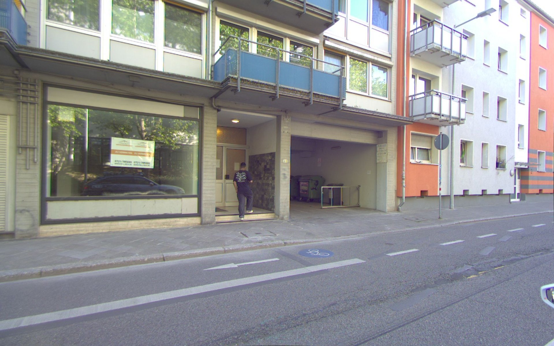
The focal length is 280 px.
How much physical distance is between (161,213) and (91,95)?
326 cm

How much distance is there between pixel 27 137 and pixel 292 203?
9.79 m

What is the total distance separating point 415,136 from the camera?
13367 mm

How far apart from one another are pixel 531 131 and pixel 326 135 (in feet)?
56.8

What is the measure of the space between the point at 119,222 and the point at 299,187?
1016 centimetres

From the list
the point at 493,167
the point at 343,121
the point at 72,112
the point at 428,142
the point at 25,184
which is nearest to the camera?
the point at 25,184

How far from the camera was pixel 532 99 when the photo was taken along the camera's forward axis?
1919cm

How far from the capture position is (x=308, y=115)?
1006 centimetres

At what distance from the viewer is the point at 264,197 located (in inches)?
399

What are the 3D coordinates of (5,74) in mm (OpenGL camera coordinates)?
(-5855, 2058, -6069)

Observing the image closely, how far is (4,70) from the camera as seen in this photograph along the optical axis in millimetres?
6013

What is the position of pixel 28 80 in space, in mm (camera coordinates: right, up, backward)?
(-5465, 1987, -6189)

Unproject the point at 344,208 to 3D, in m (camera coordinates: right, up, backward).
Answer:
(2.74, -1.35, -11.80)

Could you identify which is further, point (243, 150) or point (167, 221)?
point (243, 150)

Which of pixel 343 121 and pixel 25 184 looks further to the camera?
pixel 343 121

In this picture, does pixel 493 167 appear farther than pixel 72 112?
Yes

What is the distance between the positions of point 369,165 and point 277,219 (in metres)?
6.08

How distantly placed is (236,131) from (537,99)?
2149 cm

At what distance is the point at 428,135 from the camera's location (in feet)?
45.5

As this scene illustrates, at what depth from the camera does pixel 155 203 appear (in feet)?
25.1

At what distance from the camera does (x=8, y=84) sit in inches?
236

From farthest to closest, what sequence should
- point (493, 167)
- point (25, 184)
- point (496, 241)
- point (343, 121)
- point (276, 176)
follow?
point (493, 167) → point (343, 121) → point (276, 176) → point (496, 241) → point (25, 184)

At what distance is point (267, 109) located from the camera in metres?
9.19
